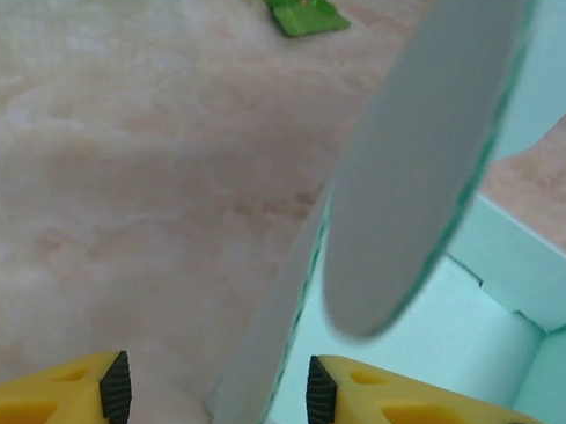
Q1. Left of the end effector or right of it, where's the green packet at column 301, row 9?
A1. right

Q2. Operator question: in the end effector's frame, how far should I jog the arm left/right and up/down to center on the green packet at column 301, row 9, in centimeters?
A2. 5.9 to the right; 5.8 up

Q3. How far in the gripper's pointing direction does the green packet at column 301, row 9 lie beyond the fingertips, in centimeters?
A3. 29.0

